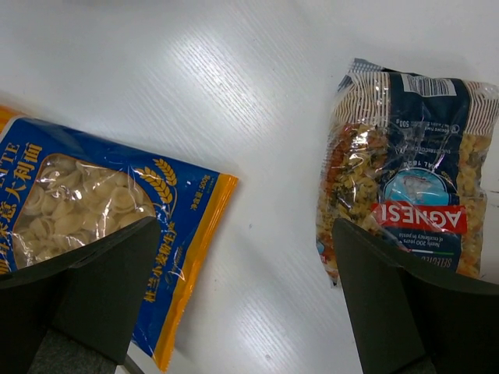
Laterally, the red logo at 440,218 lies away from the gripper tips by fifteen centimetres to the right.
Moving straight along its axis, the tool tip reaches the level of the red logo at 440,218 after five centimetres.
